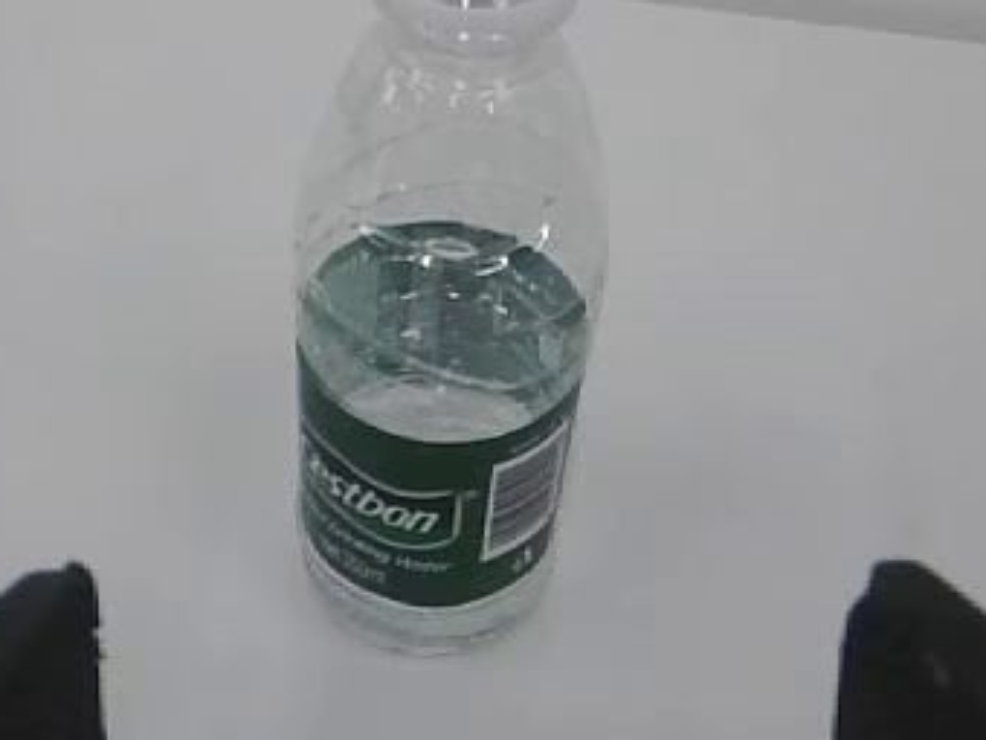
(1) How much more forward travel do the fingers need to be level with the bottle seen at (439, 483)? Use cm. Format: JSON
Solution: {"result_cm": 13.2}
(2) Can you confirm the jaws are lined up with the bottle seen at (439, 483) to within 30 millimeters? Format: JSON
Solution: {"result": false}
